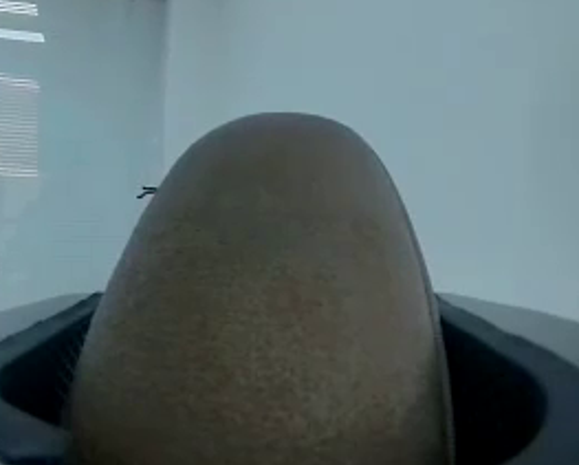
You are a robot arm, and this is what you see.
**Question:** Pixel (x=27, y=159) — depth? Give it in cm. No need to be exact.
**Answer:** approximately 127 cm

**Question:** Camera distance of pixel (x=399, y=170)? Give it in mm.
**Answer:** approximately 669 mm

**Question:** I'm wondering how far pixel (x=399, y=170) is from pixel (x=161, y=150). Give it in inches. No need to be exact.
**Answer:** approximately 51 in

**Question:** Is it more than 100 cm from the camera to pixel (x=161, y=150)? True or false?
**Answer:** true

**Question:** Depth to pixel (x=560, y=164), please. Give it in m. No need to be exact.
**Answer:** approximately 0.41 m

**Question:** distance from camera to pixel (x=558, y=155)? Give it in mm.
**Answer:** approximately 407 mm

